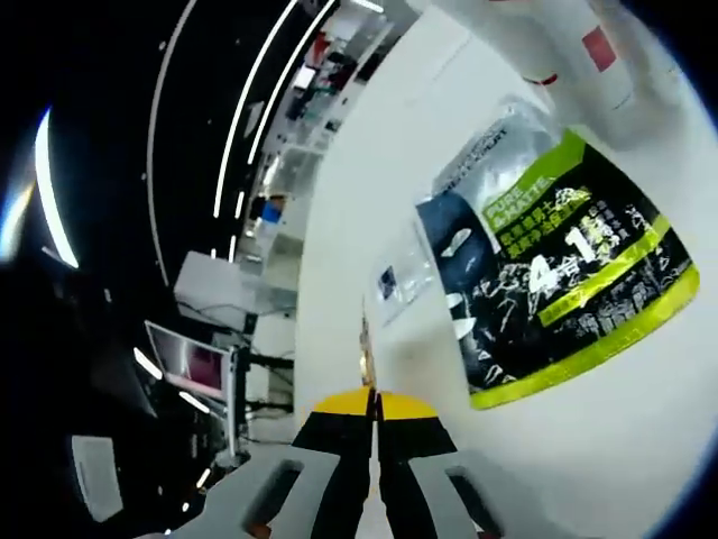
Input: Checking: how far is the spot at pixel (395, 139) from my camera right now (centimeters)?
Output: about 26.6 centimeters
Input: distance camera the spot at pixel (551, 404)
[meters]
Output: about 0.066 meters
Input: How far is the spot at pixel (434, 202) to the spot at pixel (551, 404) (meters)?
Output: about 0.147 meters
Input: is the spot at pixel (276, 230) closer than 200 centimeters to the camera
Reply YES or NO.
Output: NO
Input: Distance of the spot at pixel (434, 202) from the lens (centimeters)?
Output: about 16.3 centimeters
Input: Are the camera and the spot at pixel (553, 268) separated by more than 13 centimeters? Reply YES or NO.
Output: NO
